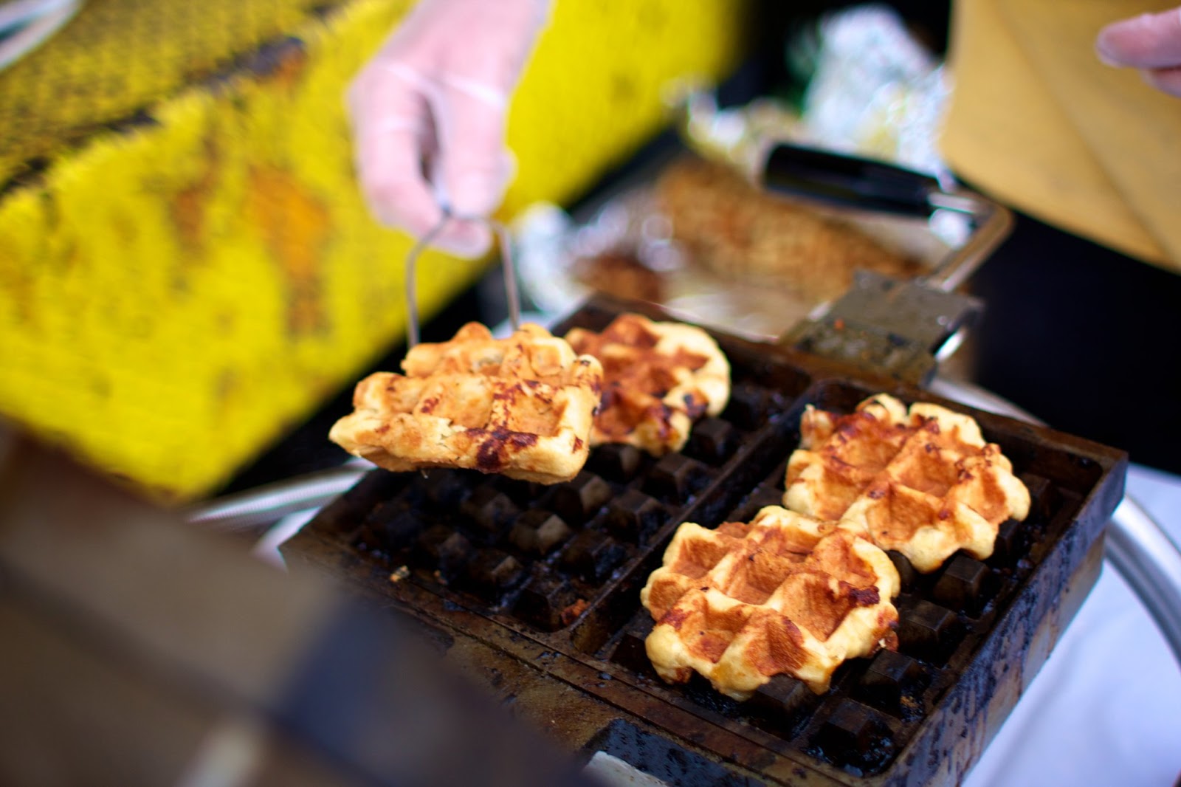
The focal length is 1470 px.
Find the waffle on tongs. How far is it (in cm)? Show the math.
Position in the image: (480, 408)
Edges: (334, 427), (598, 396)
Apparent span = √((598 - 334)² + (427 - 396)²) = 266 px
True span ≈ 10.3 cm
Depth = focal length · true span / apparent span = 1470 · 10.3 / 266 = 56.9 cm
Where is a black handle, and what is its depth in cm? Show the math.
Position in the image: (848, 180)
Edges: (765, 165), (940, 189)
Apparent span = √((940 - 765)² + (189 - 165)²) = 177 px
True span ≈ 8.7 cm
Depth = focal length · true span / apparent span = 1470 · 8.7 / 177 = 72.3 cm
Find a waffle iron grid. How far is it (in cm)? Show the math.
Position in the image: (710, 481)
Edges: (303, 534), (1082, 558)
Apparent span = √((1082 - 303)² + (558 - 534)²) = 779 px
True span ≈ 30.5 cm
Depth = focal length · true span / apparent span = 1470 · 30.5 / 779 = 57.6 cm
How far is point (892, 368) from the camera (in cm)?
63.8
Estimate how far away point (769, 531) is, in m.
0.56
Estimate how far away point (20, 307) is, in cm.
83.0
